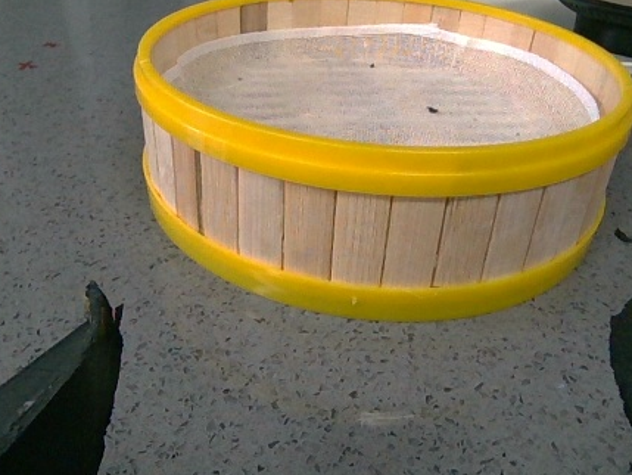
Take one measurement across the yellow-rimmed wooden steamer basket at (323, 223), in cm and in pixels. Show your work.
Physical span: about 17.6 cm
Edges: (144, 133), (608, 175)
Span in pixels = sqrt((608 - 144)^2 + (175 - 133)^2) = 466 px
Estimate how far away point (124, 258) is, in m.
0.233
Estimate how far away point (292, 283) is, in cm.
20.9
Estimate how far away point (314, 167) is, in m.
0.182
